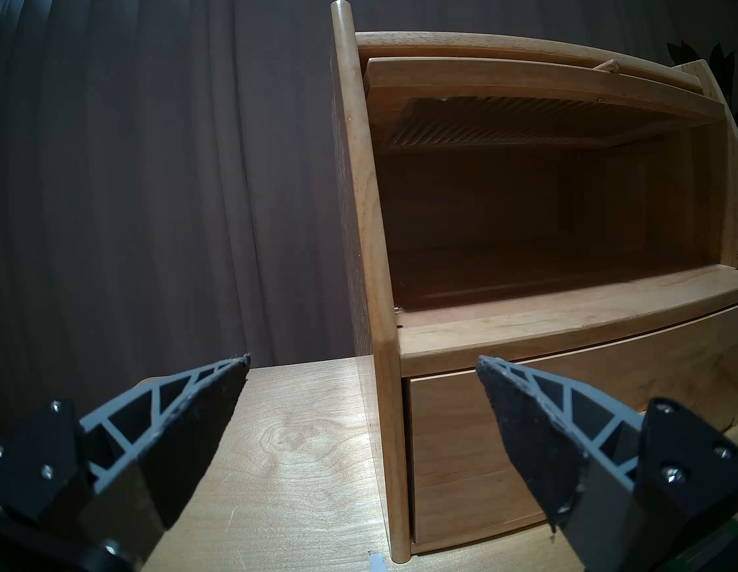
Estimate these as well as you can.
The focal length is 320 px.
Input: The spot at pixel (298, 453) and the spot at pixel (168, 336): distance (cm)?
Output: That's roughly 92.5 cm.
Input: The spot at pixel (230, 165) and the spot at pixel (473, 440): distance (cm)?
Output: That's roughly 102.0 cm.
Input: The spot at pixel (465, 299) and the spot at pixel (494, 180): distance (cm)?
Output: That's roughly 35.1 cm.
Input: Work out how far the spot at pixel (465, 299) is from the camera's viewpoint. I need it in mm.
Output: About 248 mm from the camera.
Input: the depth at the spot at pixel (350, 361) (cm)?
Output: Somewhere near 51.9 cm.
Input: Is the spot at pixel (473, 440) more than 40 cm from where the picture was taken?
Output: No.
